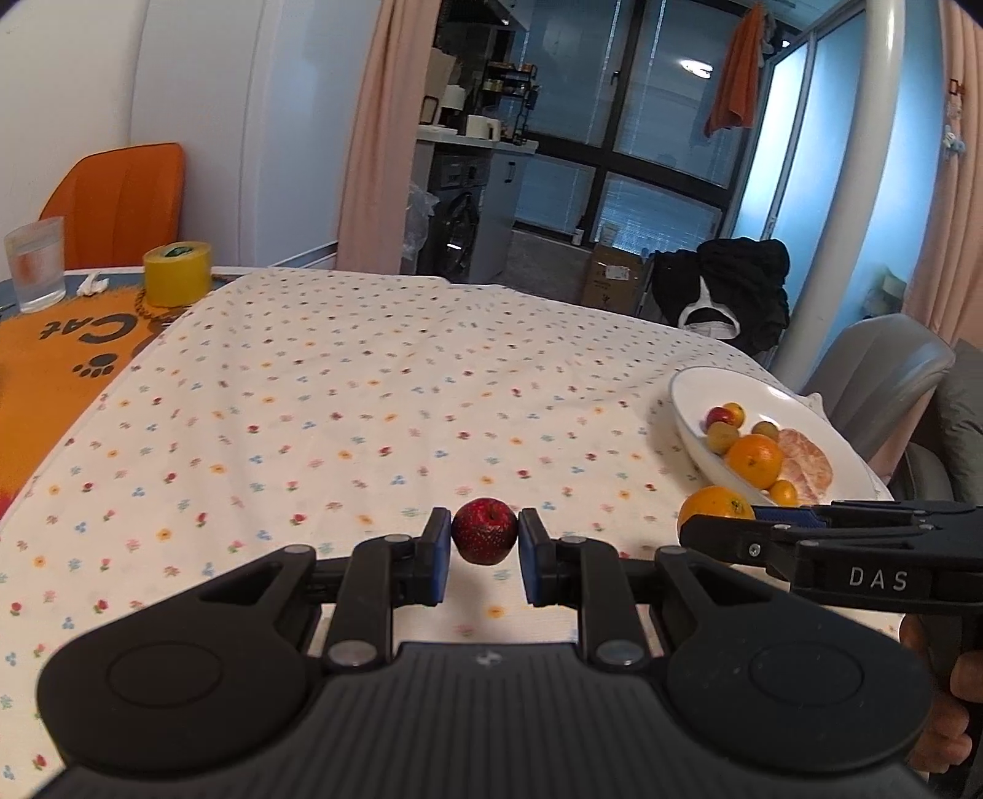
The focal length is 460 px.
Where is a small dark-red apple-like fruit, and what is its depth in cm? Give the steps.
Pixel: (486, 525)
Edges: (484, 498), (484, 565)
Size in pixels = 565 − 498 = 67 px
Real size ≈ 2.3 cm
Distance from the camera = focal length × real size ÷ size in pixels = 460 × 2.3 ÷ 67 = 15.8 cm
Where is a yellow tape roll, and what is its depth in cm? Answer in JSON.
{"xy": [176, 270], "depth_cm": 36.3}
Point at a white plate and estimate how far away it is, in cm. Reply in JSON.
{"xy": [698, 389], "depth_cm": 36.7}
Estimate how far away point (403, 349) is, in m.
0.38
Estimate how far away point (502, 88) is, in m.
2.24
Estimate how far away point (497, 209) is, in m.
2.29
